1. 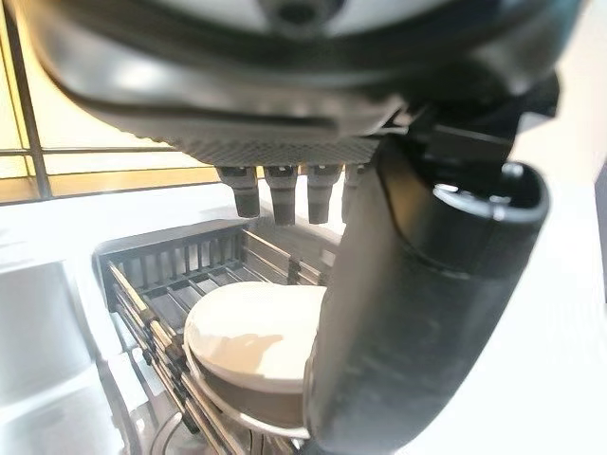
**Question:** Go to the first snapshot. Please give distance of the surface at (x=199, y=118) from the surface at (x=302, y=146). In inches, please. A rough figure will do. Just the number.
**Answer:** 1

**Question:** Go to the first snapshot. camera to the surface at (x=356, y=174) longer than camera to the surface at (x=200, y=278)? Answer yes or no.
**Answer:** No

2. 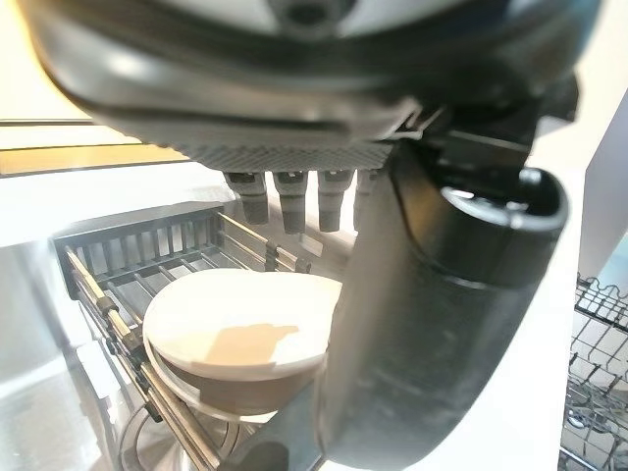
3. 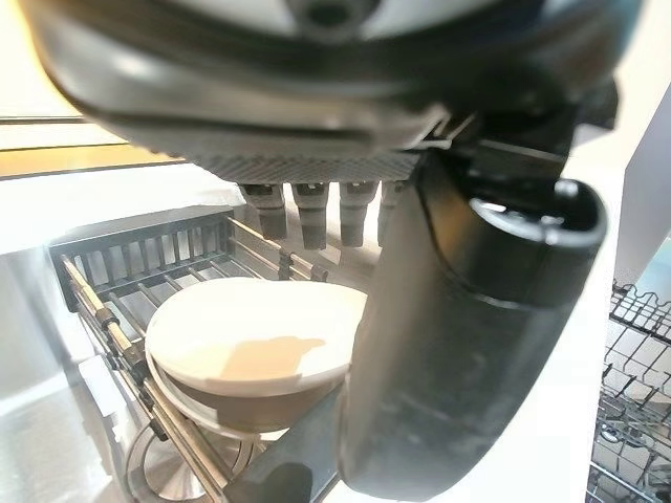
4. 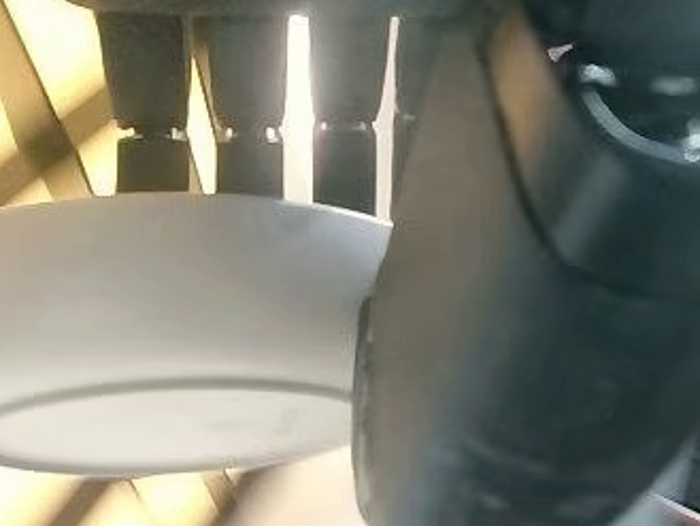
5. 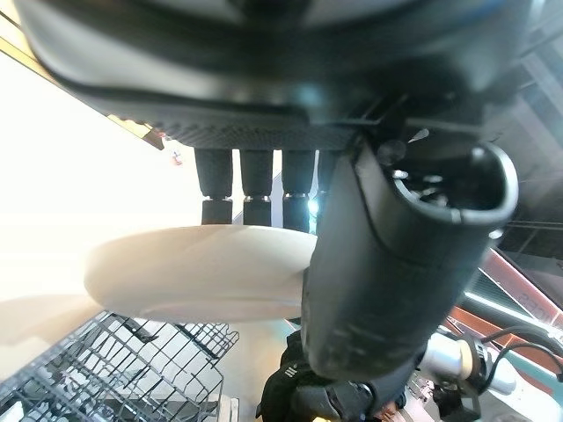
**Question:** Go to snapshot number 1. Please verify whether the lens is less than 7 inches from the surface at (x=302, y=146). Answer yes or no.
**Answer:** Yes

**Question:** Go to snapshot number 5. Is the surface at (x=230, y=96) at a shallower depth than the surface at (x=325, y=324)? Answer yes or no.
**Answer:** Yes

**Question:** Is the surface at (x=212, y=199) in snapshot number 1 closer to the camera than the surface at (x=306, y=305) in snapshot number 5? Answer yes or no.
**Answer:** No

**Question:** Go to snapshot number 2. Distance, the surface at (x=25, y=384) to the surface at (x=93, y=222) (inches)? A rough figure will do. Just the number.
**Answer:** 9

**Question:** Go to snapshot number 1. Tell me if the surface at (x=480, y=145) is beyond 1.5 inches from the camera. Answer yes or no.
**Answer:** Yes

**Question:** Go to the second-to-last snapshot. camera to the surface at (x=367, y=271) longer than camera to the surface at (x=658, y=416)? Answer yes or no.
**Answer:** Yes

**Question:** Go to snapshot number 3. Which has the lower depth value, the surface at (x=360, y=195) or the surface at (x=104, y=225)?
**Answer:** surface at (x=360, y=195)

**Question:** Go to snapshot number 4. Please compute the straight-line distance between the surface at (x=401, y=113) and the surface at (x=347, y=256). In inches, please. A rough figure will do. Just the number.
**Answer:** 1

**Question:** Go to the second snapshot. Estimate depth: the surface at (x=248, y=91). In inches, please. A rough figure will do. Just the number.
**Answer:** 2

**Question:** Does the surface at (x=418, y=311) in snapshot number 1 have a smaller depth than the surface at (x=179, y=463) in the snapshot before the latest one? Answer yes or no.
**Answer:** Yes

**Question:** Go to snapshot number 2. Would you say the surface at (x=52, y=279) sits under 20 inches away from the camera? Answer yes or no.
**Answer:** Yes

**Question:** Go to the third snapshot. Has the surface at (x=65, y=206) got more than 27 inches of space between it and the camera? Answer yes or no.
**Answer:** No

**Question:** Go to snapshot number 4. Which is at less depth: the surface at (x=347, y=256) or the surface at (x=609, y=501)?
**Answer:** surface at (x=609, y=501)

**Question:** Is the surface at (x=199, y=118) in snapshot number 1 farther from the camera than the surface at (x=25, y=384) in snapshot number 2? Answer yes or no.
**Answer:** No

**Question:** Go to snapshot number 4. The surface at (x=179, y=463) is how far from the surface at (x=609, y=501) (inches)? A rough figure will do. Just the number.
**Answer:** 6

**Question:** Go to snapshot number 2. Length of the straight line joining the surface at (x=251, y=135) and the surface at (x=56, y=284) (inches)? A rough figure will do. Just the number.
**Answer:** 17

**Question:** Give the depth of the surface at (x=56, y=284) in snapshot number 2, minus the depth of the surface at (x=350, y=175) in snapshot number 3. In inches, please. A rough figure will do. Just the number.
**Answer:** 11

